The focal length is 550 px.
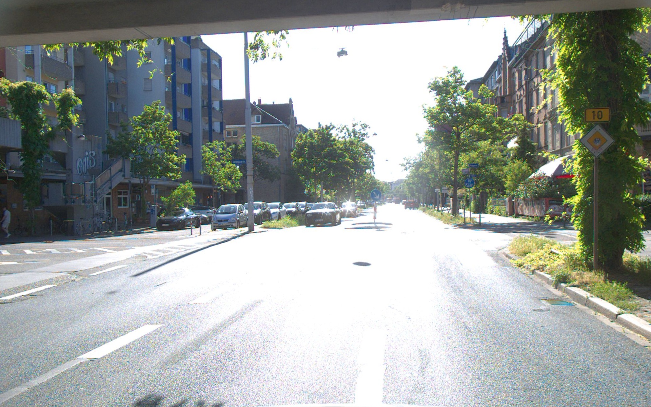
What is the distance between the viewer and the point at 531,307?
313 inches

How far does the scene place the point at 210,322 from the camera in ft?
23.3

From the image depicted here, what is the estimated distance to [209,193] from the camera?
72.3m

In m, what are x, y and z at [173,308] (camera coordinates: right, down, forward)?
(-2.32, 1.52, 8.08)

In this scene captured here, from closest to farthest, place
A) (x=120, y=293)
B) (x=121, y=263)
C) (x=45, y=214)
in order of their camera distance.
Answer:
1. (x=120, y=293)
2. (x=121, y=263)
3. (x=45, y=214)

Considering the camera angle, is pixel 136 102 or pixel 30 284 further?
pixel 136 102

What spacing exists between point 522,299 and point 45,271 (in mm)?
11783

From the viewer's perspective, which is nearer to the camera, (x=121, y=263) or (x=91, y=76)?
(x=121, y=263)

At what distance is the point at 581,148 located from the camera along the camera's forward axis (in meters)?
10.4

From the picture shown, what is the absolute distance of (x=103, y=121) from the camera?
54684mm

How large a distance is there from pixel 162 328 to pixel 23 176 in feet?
114

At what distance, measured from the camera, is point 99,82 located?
5469 centimetres

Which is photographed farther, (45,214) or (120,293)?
(45,214)

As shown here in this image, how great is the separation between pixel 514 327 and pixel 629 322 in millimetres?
1537

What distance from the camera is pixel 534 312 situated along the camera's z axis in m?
7.65

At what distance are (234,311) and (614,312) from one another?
17.1 ft

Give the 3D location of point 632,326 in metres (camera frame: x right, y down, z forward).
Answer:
(3.71, 1.48, 6.73)

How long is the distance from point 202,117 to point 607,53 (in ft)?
212

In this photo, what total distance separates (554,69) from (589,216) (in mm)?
2821

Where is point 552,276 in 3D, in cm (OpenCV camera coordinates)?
(441, 144, 1086)

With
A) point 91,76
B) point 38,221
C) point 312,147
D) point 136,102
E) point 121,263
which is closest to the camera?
point 121,263

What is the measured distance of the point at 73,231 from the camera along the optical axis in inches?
1320

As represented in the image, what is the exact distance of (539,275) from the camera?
11.1 m
